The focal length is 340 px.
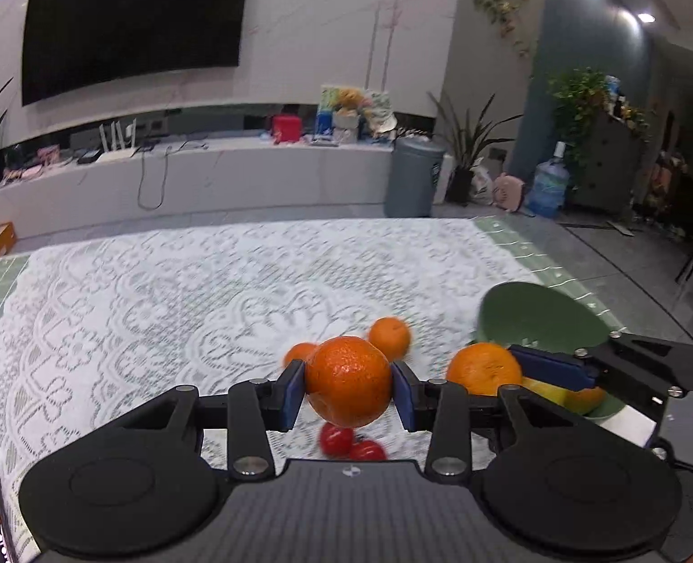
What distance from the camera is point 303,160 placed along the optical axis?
5.043ft

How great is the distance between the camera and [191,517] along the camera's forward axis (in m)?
0.042

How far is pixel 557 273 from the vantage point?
1.878 ft

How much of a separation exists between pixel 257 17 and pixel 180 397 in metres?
1.801

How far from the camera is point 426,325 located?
0.406 m

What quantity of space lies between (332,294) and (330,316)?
0.043 meters

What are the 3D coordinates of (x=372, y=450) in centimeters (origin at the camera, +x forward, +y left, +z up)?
(23.5, -2.0, -13.0)

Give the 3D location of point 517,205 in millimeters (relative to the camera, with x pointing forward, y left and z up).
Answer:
(2029, -1152, 517)

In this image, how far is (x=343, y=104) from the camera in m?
1.625

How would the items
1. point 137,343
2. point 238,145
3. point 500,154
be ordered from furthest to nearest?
point 500,154 → point 238,145 → point 137,343

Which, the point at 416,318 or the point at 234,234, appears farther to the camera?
the point at 234,234

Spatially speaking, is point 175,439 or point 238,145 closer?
point 175,439

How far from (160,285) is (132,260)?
9.4 cm

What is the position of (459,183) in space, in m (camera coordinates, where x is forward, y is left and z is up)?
(1.953, -0.699, 0.611)

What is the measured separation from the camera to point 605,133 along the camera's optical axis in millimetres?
1972

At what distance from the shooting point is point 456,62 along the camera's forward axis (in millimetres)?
1682

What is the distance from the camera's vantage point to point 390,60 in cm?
159.0

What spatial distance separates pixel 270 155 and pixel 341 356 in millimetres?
1515

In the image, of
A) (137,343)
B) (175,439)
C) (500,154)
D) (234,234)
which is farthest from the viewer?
(500,154)

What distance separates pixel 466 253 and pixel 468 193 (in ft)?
5.339

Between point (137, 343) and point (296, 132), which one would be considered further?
point (296, 132)

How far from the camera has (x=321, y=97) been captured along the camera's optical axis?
1616mm

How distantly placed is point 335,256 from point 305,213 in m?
1.169
